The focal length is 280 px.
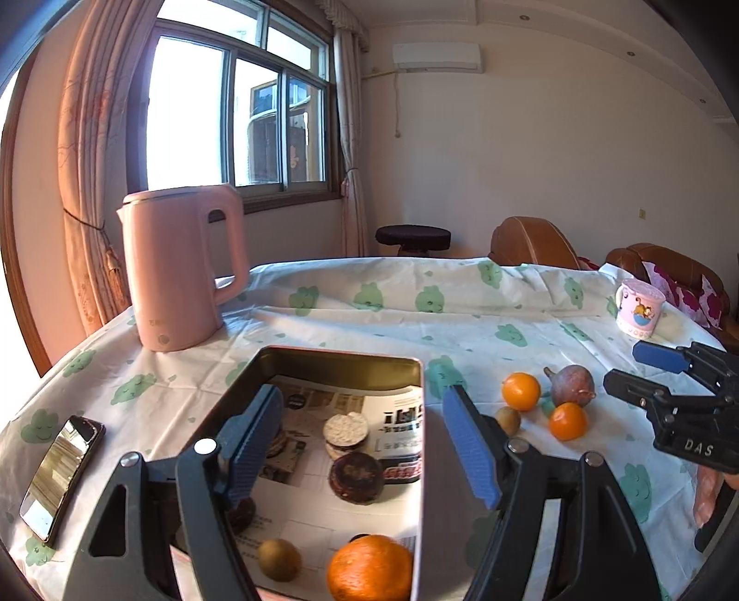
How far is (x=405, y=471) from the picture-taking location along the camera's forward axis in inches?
6.96

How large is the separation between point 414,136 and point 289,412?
2586 mm

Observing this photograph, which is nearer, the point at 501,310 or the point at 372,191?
the point at 501,310

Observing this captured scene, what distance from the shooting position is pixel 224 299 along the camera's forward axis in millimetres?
370

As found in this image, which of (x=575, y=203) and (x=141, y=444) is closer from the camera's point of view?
(x=141, y=444)

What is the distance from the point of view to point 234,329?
376 millimetres

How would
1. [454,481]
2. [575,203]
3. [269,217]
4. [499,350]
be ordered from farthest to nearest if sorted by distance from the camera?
[575,203] > [269,217] > [499,350] > [454,481]

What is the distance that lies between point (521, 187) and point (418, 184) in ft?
3.066

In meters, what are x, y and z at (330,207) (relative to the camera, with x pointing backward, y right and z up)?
(-2.140, -0.244, 0.870)

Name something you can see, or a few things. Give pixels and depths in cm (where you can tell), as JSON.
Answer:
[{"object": "tin", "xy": [342, 358], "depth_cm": 24.8}, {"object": "brownish round fruit", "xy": [278, 560]}]

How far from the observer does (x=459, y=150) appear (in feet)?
6.710

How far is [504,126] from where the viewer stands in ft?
5.890

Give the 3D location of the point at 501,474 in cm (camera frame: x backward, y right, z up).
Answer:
(-6.4, 4.0, -4.5)

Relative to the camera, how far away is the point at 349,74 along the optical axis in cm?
168.3

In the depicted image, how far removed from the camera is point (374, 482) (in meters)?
0.154

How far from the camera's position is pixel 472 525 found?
134mm

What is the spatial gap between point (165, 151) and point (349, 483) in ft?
4.467

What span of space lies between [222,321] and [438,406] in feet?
1.079
